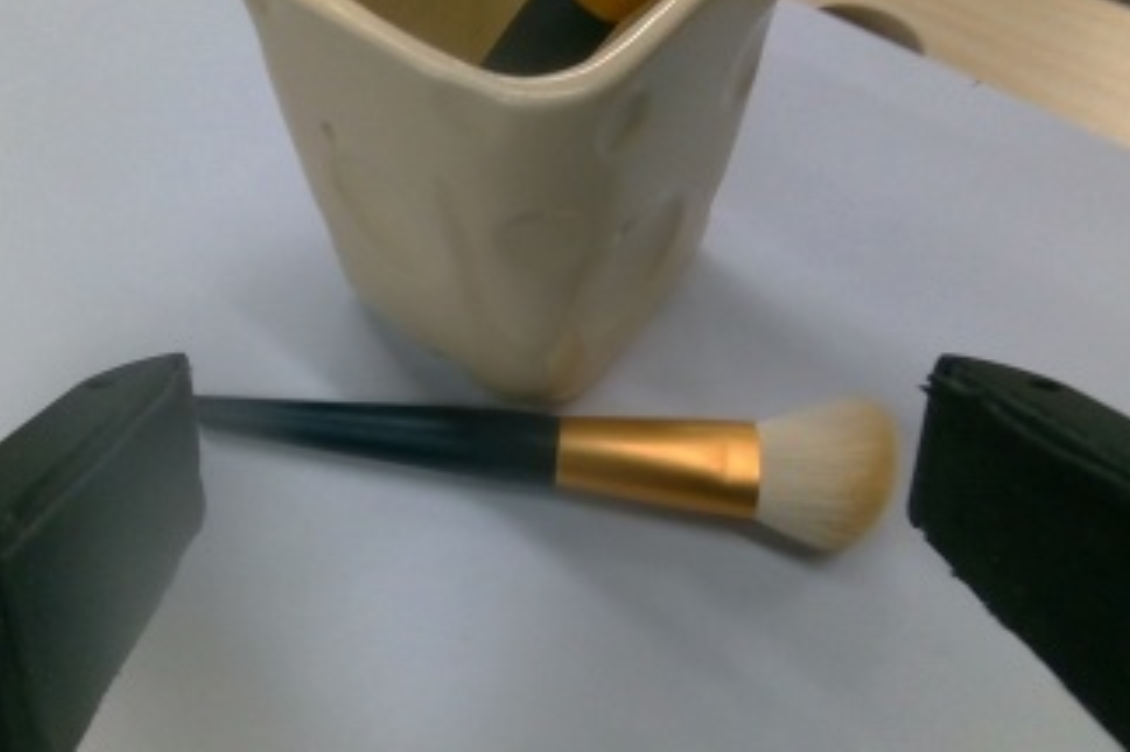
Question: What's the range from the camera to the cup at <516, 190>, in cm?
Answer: 12.2 centimeters

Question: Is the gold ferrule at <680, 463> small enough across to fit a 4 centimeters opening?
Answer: yes

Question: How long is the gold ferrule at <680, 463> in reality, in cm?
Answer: 4.5 centimeters

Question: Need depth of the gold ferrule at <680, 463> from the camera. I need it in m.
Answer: 0.175 meters

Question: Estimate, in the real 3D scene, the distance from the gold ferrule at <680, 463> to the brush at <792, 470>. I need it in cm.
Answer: 2.4 centimeters

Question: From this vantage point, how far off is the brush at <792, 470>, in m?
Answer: 0.169 meters

